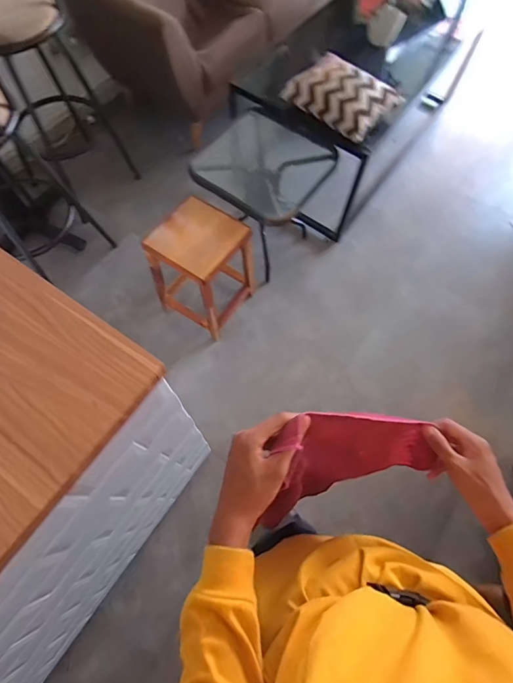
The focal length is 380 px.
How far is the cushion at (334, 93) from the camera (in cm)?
135.3
